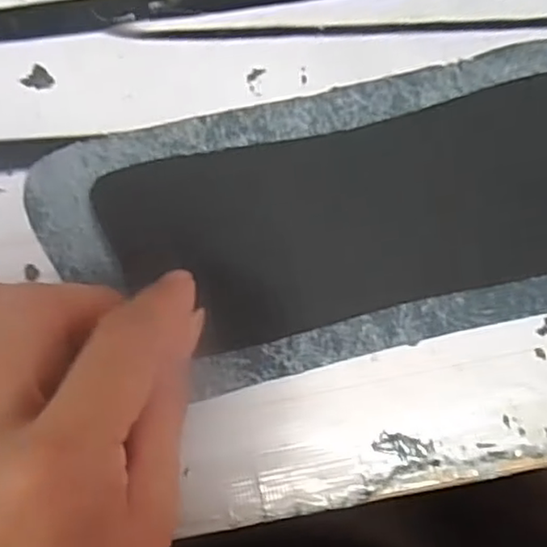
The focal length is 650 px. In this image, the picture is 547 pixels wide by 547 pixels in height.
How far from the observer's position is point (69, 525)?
0.450ft

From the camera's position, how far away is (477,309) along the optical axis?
0.238 metres

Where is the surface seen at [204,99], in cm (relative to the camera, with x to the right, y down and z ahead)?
(-2.7, -6.2, 24.3)

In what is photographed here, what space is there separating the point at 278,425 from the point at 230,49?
13.9 cm

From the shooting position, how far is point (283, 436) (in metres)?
0.214

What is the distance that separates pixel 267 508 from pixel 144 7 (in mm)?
186

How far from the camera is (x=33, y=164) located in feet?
0.739

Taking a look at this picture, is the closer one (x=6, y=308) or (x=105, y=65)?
(x=6, y=308)

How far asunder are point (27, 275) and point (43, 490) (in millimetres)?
99

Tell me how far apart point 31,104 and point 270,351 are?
12.3cm

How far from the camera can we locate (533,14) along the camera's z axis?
276 millimetres

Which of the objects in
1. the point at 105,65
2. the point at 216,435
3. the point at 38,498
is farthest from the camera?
the point at 105,65

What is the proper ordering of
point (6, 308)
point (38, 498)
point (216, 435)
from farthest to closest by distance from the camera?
point (216, 435) → point (6, 308) → point (38, 498)

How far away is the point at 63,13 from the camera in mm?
244

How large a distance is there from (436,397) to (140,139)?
0.451 ft

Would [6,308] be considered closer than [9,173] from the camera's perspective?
Yes

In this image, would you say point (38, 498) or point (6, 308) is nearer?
point (38, 498)

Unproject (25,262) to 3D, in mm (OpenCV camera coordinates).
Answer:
(-86, -3, 216)

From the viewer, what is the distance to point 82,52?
0.240m

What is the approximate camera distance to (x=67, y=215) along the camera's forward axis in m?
0.222

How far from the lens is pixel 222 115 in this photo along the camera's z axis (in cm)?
24.0

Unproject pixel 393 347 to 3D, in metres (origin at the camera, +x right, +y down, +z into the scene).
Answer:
(0.040, 0.027, 0.229)

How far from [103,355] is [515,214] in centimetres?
16.2
